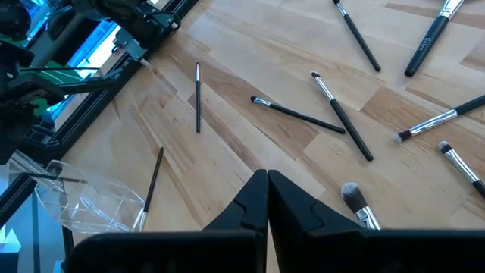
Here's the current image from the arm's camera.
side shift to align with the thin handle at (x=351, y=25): 12 cm to the right
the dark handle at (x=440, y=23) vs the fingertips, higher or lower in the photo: higher
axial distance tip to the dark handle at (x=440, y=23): 18 cm
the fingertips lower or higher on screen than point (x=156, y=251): higher
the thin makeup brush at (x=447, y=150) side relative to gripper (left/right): right
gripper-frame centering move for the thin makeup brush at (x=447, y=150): 17 cm to the right and 3 cm down
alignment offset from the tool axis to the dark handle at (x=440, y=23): 19 cm to the right and 8 cm up
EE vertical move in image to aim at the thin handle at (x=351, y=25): up
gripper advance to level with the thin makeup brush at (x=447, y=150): 10 cm
